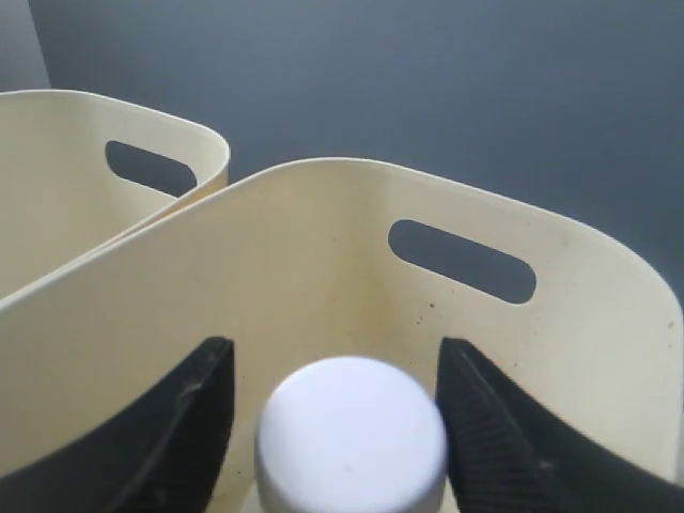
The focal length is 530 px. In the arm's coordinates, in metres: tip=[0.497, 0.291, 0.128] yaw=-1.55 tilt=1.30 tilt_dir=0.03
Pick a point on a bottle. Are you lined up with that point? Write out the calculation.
Bottle: pixel (350, 440)
Spot straight below the gripper: (338, 374)
Gap right in the image ≈ 0.003 m
Gap up in the image ≈ -0.018 m
Image right, in the arm's axes = (cos(yaw), sin(yaw)) = (cos(-1.55), sin(-1.55)) = (0.021, -1.000)
Image up, in the arm's axes = (-sin(yaw), cos(yaw)) = (1.000, 0.021)
Move = gap right · image right + gap up · image up = 0.003 · (0.021, -1.000) + (-0.018) · (1.000, 0.021) = (-0.018, -0.003) m
New position = tip + move = (0.497, 0.291) + (-0.018, -0.003) = (0.479, 0.288) m
Length of the move = √((-0.018)² + (-0.003)²) = 0.018 m
Lined up (within 0.02 m)? 0.018 < 0.02, so yes
